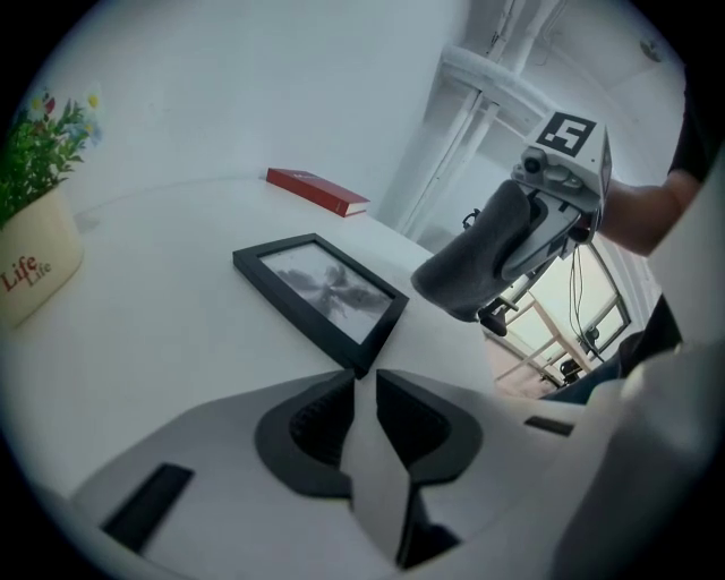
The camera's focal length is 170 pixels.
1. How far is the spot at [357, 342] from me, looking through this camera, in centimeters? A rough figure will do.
12cm.
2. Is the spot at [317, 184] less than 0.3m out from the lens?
No.
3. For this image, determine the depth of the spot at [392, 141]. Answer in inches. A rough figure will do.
35in.
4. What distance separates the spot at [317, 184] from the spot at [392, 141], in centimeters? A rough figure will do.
92cm.
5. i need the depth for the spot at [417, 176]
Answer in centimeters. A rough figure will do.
145cm.
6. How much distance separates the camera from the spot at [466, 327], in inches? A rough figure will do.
9in.
